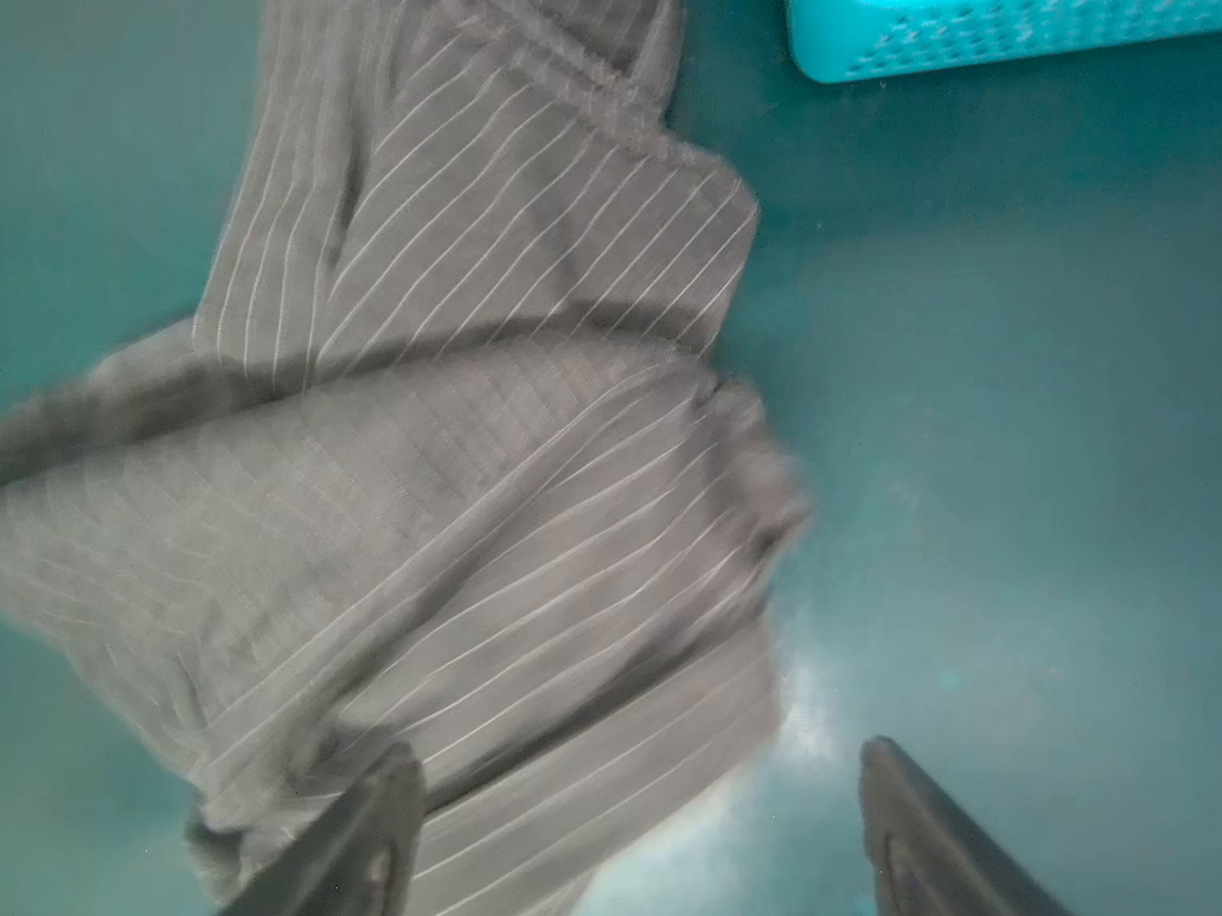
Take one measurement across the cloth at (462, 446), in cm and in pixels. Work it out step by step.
Physical size: about 36.8 cm
Opposite edges: (189, 837), (676, 141)
Size in the image = sqrt((676 - 189)^2 + (837 - 141)^2) = 849 px
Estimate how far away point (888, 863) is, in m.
0.079
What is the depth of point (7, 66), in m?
0.248
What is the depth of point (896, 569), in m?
0.258
